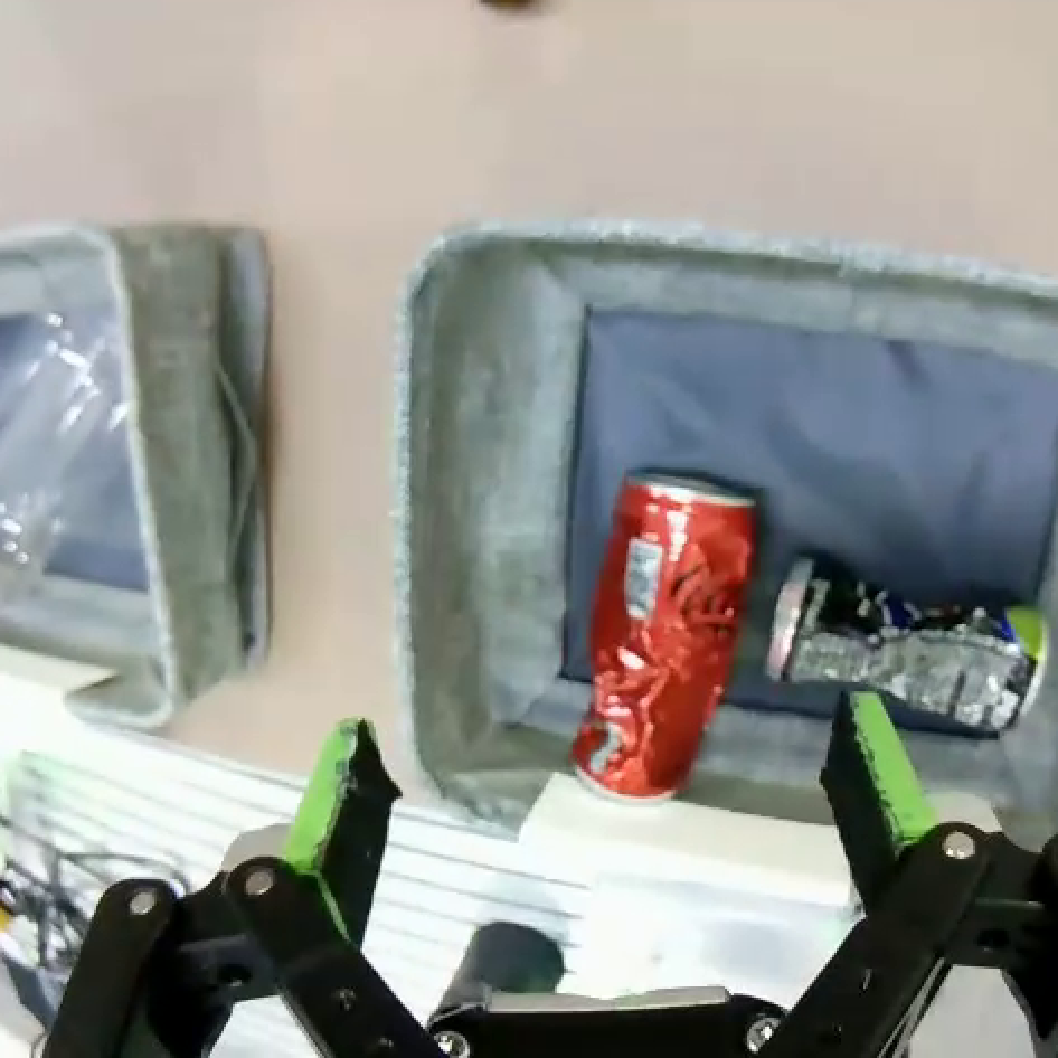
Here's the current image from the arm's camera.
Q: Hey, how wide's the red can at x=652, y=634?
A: 0.057 meters.
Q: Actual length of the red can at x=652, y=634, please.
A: 0.124 meters.
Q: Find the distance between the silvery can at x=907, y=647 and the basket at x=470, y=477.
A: 0.178 meters.
